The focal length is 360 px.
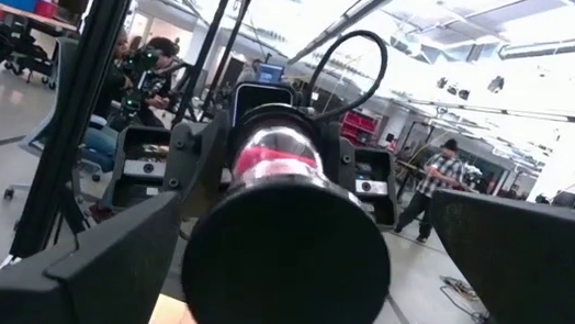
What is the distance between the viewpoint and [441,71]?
531.0 centimetres

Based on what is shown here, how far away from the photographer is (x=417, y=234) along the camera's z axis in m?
5.337

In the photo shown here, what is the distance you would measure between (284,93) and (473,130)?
221.61 inches

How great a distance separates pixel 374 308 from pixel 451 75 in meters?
5.872

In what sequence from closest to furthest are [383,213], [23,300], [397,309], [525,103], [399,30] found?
[23,300] < [383,213] < [397,309] < [525,103] < [399,30]

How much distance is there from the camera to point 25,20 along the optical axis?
12.669 ft

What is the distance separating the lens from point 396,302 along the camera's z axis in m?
3.176

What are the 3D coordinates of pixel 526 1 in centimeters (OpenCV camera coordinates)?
(249.7, -167.7, 369.6)

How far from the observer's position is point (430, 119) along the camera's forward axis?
17.621ft

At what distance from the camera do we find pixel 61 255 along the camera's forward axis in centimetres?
6.7

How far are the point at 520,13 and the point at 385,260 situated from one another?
4.987 metres

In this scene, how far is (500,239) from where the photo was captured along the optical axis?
8.2cm

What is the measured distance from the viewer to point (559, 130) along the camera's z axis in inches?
173.85

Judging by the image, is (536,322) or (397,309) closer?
(536,322)

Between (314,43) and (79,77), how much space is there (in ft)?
15.413

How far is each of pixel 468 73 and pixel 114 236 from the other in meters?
5.934

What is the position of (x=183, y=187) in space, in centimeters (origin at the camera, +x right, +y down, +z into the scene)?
(-6.0, 1.4, 20.4)

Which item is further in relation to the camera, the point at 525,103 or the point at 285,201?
the point at 525,103

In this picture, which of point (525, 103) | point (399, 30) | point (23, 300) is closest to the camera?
point (23, 300)

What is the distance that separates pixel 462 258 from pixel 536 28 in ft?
16.694

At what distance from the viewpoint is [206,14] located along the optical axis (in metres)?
4.795

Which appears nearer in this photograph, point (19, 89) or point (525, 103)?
point (19, 89)

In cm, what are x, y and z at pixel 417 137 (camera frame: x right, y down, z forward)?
(195.9, -36.9, 541.9)
